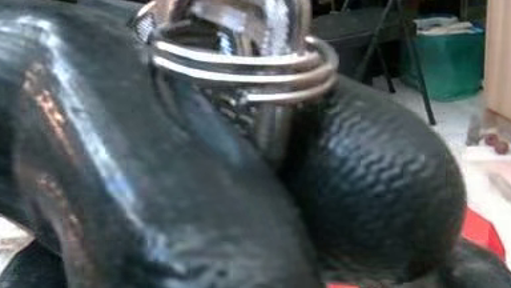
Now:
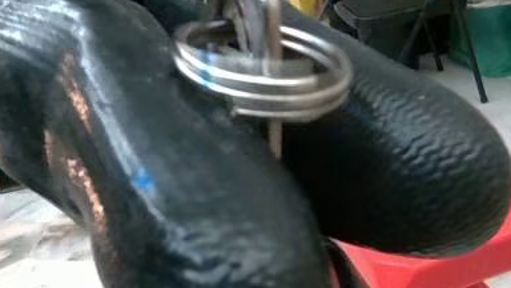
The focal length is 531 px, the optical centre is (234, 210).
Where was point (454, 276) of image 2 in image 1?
out of view
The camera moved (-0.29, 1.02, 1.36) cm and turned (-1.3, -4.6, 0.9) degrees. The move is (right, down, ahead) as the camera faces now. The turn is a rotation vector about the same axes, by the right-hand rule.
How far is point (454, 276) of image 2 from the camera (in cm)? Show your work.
Same point in image 1: out of view, so can't triangulate
Estimated depth ≈ 67.0 cm
